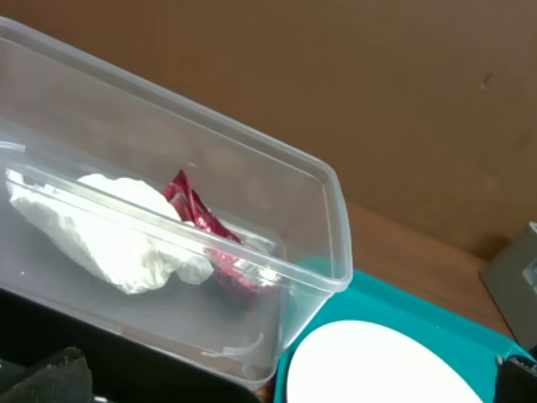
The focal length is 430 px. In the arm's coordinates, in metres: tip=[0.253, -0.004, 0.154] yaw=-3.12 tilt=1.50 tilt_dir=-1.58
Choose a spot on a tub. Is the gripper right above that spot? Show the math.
Tub: at (307, 208)
Going straight down, the gripper lands: below the picture
Error right in the picture: about 0.059 m
Error up in the picture: about 0.281 m
Picture right, in the arm's axes = (cos(yaw), sin(yaw)) = (cos(-3.12), sin(-3.12)) = (-1.000, -0.022)
Picture up, in the arm's axes = (-sin(yaw), cos(yaw)) = (0.022, -1.000)
Move = error right * picture right + error up * picture up = 0.059 * (-1.000, -0.022) + 0.281 * (0.022, -1.000) = (-0.053, -0.282) m
New position = tip + move = (0.253, -0.004) + (-0.053, -0.282) = (0.200, -0.286) m
Length of the move = sqrt((-0.053)^2 + (-0.282)^2) = 0.287 m
Lined up (within 0.02 m)? 0.287 >= 0.02, so no
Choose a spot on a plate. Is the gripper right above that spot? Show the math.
Plate: at (386, 391)
Going straight down, the gripper lands: below the picture
Error right in the picture: about 0.157 m
Error up in the picture: about 0.156 m
Picture right, in the arm's axes = (cos(yaw), sin(yaw)) = (cos(-3.12), sin(-3.12)) = (-1.000, -0.022)
Picture up, in the arm's axes = (-sin(yaw), cos(yaw)) = (0.022, -1.000)
Move = error right * picture right + error up * picture up = 0.157 * (-1.000, -0.022) + 0.156 * (0.022, -1.000) = (-0.154, -0.159) m
New position = tip + move = (0.253, -0.004) + (-0.154, -0.159) = (0.099, -0.163) m
Length of the move = sqrt((-0.154)^2 + (-0.159)^2) = 0.221 m
Lined up (within 0.02 m)? 0.221 >= 0.02, so no
